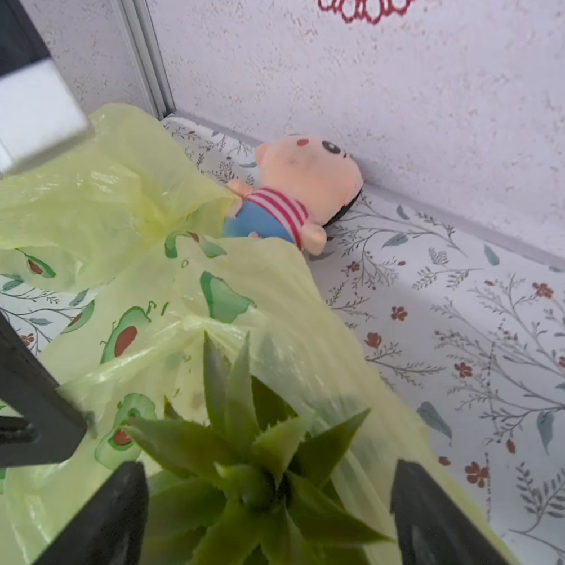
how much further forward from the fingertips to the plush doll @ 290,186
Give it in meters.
0.333 m in the pointing direction.
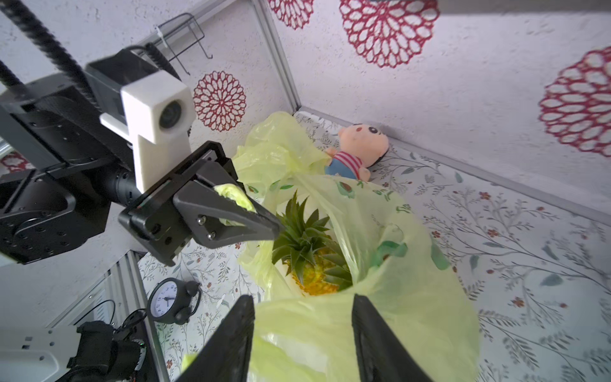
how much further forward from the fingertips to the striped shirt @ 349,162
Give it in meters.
0.404 m in the pointing direction.
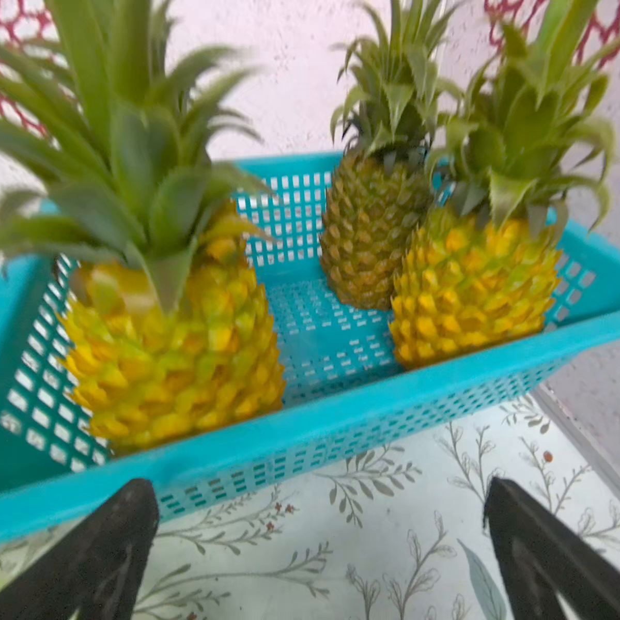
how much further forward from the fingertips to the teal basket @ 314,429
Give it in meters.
0.028 m in the pointing direction.
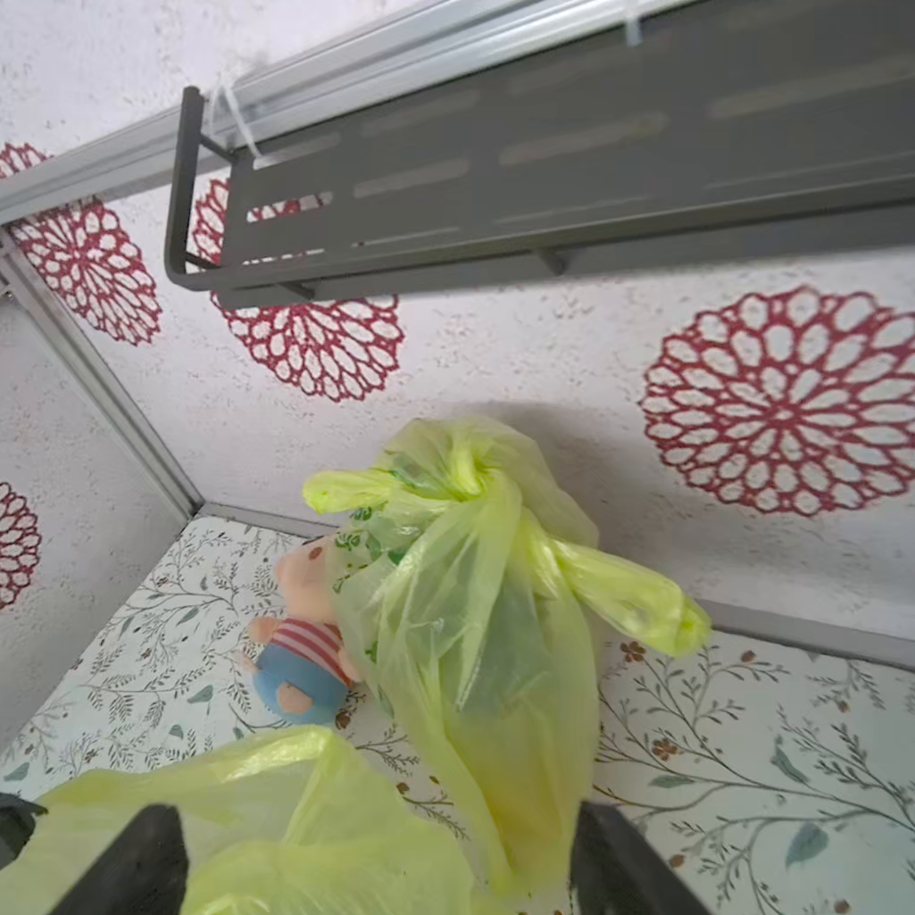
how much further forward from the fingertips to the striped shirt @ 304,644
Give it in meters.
0.355 m in the pointing direction.
